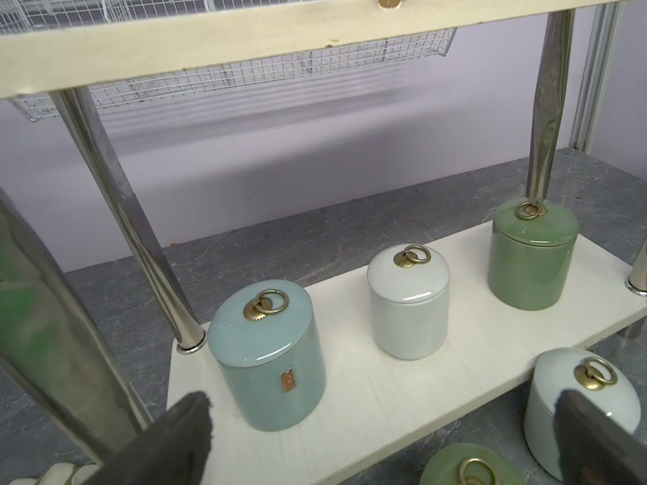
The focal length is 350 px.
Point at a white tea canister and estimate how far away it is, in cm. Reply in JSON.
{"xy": [409, 270], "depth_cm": 30.6}
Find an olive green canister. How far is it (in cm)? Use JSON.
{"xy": [534, 228], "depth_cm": 33.6}
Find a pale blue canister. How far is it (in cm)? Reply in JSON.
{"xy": [263, 328], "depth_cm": 26.1}
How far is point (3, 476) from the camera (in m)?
0.338
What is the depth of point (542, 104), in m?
0.402
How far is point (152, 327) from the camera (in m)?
0.483
